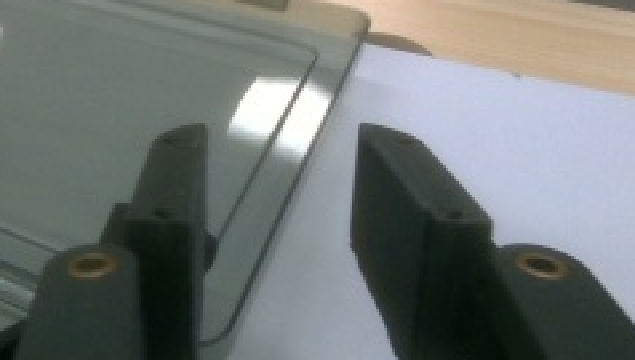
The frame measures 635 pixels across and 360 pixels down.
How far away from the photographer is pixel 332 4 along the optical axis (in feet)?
0.898

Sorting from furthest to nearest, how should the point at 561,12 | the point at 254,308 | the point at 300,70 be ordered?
1. the point at 561,12
2. the point at 300,70
3. the point at 254,308

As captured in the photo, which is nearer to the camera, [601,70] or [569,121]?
[569,121]

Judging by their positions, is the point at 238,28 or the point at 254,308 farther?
the point at 238,28

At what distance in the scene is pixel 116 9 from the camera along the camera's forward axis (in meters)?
0.227

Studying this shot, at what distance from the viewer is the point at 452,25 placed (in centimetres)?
28.5

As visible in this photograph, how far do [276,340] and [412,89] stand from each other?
0.110 m

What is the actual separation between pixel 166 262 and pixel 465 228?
0.121 ft

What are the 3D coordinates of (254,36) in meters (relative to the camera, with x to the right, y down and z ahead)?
(-0.025, -0.057, 0.223)

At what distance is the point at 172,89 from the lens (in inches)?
7.84

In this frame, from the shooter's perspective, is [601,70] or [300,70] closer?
[300,70]

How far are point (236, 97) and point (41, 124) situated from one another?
67mm

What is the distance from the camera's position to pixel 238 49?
0.712 ft

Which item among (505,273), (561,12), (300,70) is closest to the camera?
(505,273)

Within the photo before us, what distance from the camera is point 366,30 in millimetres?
267

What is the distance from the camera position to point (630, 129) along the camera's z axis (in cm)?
21.9

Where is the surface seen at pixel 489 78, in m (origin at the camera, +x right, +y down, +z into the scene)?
(0.064, -0.039, 0.227)

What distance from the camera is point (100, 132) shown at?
182 millimetres

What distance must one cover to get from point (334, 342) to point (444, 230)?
88mm

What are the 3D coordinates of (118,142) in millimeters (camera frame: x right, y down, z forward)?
(-64, -12, 180)

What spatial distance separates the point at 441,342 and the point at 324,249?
0.095m

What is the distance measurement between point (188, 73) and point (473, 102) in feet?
0.341

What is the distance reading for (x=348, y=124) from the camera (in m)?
0.204
